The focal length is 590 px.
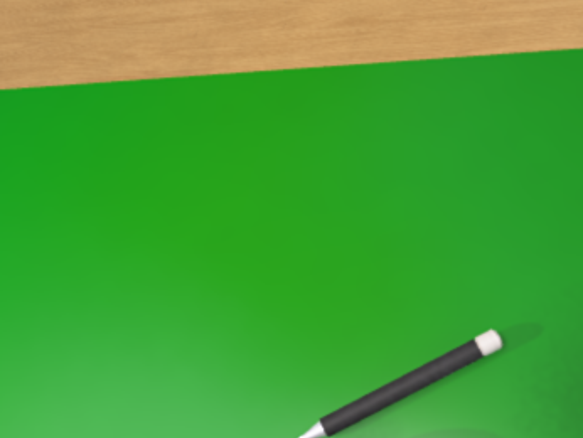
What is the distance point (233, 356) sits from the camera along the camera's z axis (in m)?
0.246

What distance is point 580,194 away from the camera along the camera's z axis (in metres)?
0.227

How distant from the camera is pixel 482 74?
0.267 meters

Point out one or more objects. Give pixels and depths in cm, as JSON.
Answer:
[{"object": "pen", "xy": [405, 386], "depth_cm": 20.9}]

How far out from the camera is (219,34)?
1.526 meters

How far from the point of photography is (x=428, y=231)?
24.2 cm

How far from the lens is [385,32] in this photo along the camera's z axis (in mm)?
1362
